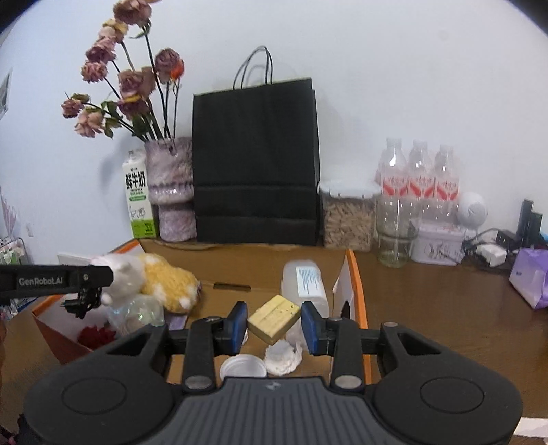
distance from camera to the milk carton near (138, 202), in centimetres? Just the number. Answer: 58
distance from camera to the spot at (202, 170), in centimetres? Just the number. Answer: 49
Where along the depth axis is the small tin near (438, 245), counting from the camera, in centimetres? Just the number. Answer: 41
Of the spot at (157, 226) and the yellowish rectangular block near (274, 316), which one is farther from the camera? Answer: spot at (157, 226)
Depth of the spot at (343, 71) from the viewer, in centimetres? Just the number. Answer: 44
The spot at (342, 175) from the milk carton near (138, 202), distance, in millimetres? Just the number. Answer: 502
